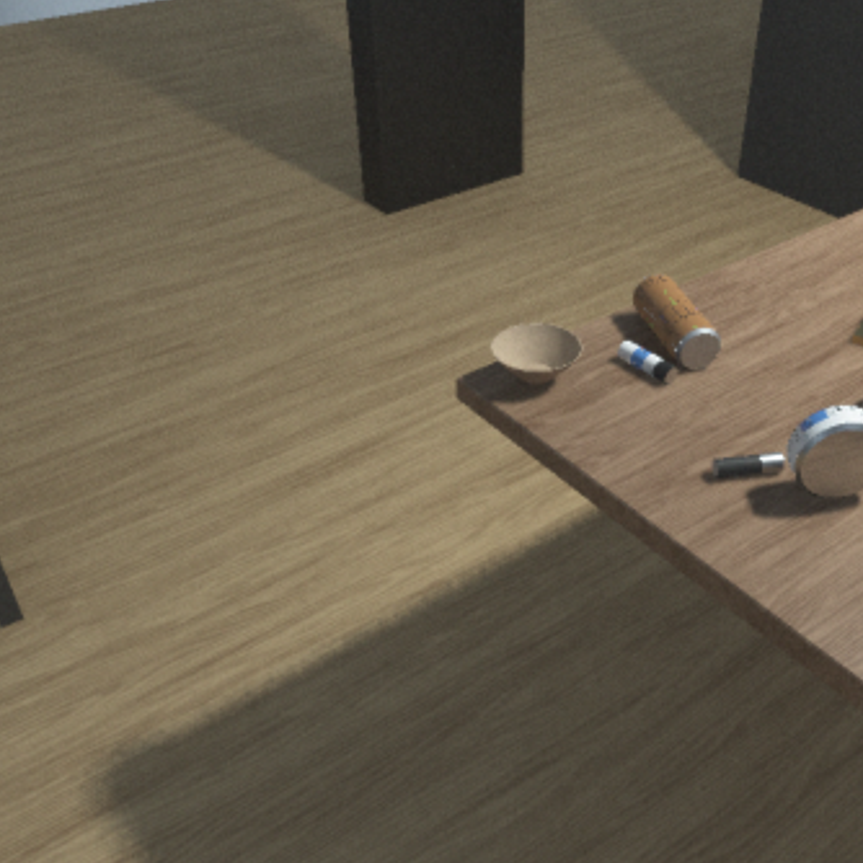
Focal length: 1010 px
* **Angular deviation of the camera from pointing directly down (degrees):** 54
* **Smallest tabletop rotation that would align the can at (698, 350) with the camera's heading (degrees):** 10
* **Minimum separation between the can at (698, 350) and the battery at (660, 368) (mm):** 9
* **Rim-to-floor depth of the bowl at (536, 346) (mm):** 34
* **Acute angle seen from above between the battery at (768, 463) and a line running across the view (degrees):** 6
